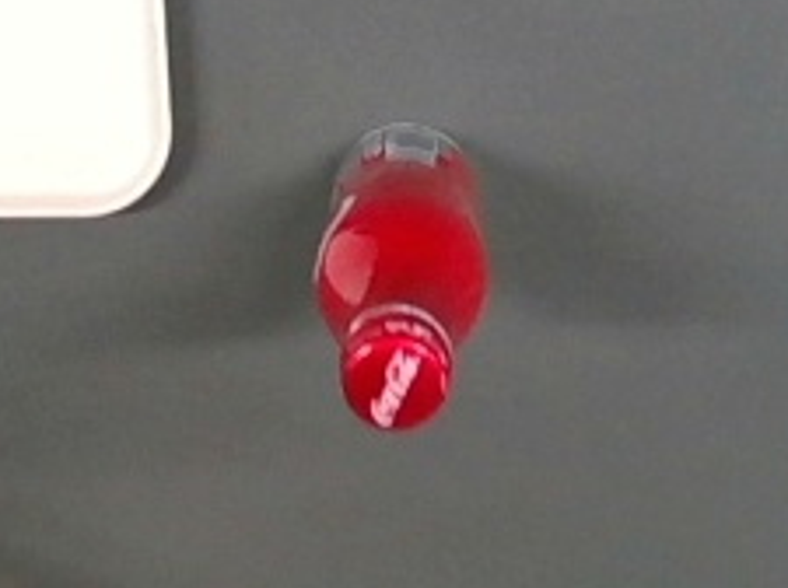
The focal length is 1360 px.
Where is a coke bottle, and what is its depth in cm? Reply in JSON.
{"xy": [404, 281], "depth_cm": 37.3}
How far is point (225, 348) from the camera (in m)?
0.53
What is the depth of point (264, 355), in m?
0.53
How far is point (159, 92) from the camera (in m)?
0.49
